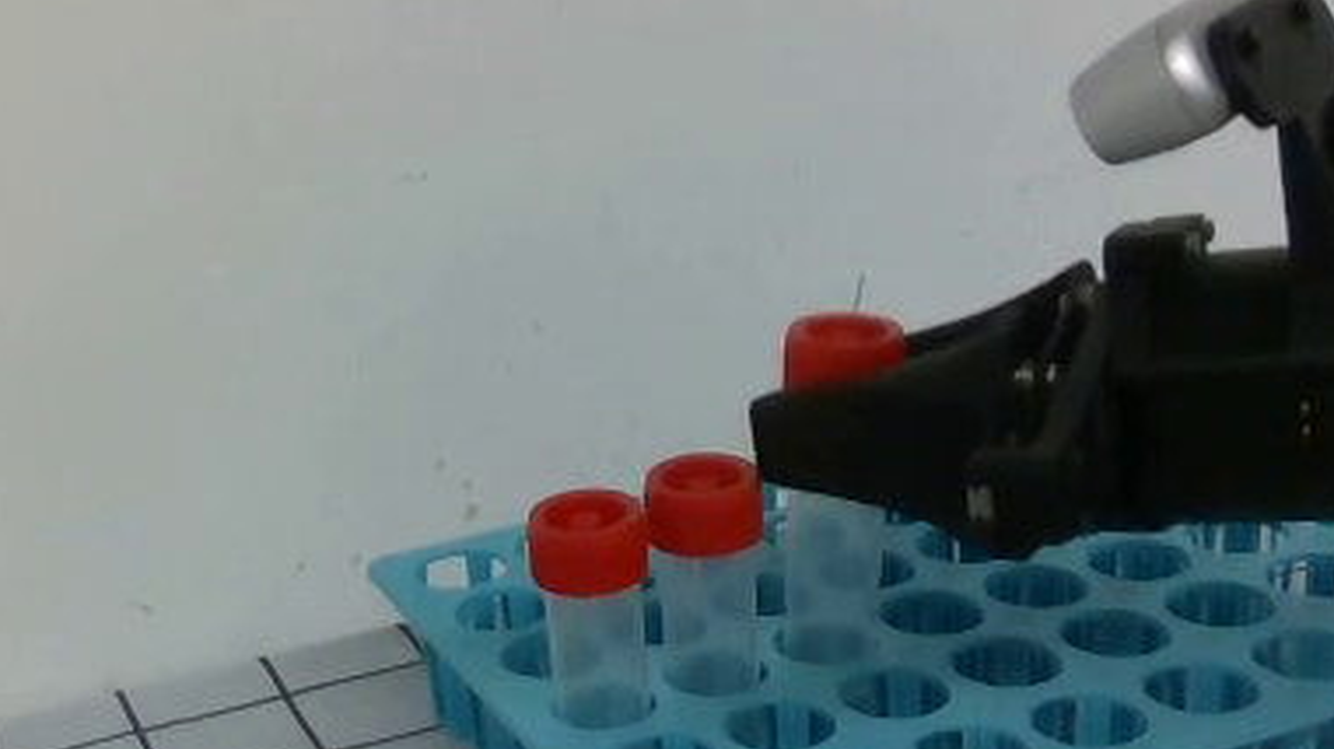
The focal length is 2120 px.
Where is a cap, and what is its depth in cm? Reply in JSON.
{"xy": [586, 533], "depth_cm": 51.4}
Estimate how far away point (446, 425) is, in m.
0.70
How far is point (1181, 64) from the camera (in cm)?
41.9
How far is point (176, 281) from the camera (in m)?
0.65
